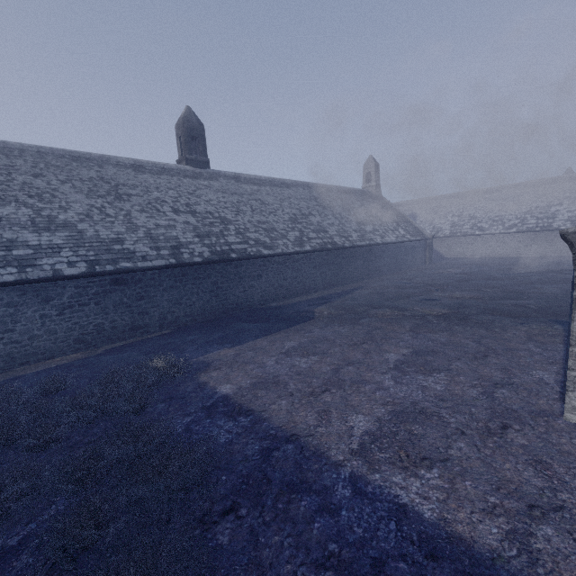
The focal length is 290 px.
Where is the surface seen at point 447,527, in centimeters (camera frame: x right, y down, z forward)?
(187, 280, 336)

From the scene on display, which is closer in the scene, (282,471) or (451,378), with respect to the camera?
(282,471)

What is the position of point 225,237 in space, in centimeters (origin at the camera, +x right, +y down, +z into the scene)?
(-342, -278, 1573)

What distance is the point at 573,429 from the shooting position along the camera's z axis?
4.80 m

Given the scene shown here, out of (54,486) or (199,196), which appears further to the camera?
(199,196)

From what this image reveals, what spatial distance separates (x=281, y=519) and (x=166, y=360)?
18.3ft

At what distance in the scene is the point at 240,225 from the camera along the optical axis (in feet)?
56.9

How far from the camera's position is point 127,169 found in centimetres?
1655

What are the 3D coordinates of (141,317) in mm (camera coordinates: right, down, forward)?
(-6137, 1227, 12086)

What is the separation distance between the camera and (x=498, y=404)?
18.5 feet

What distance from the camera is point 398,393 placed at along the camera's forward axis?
20.6 feet

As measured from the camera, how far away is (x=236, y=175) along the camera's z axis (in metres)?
22.0

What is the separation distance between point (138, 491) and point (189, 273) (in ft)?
34.4

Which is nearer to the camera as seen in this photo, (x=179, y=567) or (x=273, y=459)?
(x=179, y=567)

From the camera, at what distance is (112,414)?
626 centimetres

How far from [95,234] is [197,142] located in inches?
460

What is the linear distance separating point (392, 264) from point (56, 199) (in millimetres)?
24545

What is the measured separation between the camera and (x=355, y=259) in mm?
22594

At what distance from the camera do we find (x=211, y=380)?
761cm

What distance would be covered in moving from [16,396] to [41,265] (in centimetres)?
490

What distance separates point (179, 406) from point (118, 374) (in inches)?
83.8

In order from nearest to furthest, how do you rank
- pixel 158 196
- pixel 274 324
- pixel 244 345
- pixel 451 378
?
pixel 451 378 → pixel 244 345 → pixel 274 324 → pixel 158 196

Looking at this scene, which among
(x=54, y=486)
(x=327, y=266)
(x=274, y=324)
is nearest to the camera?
(x=54, y=486)
